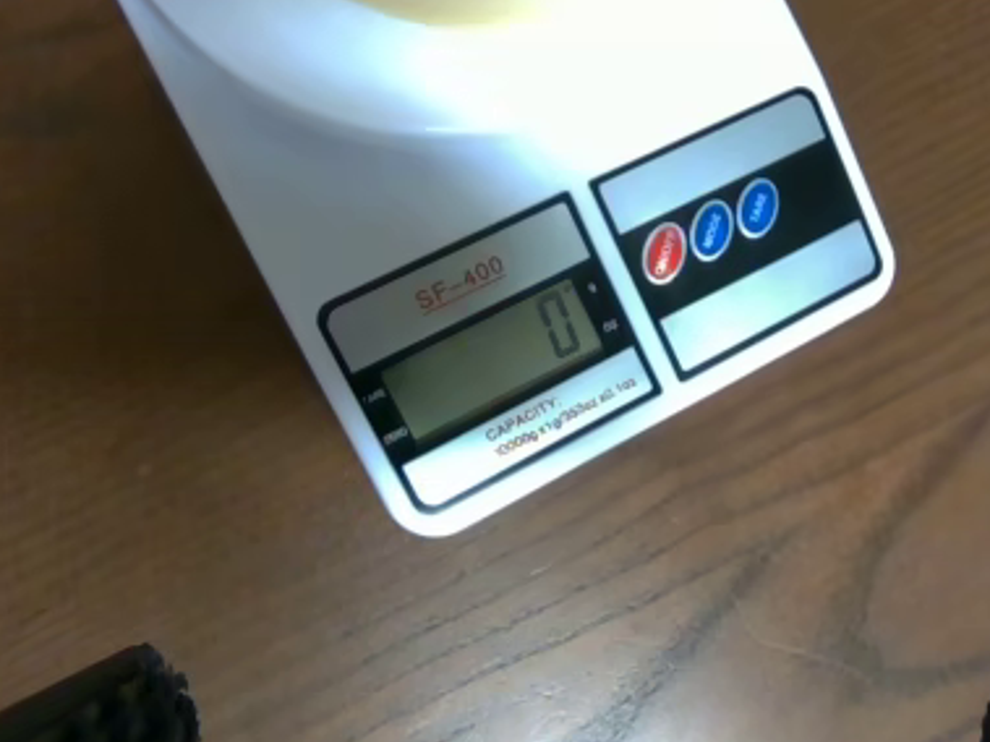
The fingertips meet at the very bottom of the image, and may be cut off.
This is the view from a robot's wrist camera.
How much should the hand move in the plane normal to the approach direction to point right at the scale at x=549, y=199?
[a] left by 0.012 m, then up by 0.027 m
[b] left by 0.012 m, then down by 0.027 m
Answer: a
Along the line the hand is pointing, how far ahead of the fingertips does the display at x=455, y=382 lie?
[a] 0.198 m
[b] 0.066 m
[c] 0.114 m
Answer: c
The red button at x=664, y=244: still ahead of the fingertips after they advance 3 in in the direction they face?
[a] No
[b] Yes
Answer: b
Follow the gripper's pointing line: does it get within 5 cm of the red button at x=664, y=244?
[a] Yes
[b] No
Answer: a
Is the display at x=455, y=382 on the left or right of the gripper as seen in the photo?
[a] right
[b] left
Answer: b
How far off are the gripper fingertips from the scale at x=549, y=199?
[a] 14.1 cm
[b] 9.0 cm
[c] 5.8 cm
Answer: a
